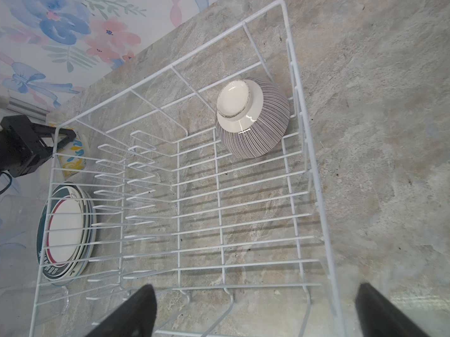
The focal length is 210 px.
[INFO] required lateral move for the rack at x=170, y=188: Left.
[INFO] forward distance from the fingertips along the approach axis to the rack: 11.3 inches.
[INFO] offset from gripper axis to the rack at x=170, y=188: 6.2 inches left, 4.4 inches down.
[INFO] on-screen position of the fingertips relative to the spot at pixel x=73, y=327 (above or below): Above.
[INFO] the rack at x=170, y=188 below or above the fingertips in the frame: Above.
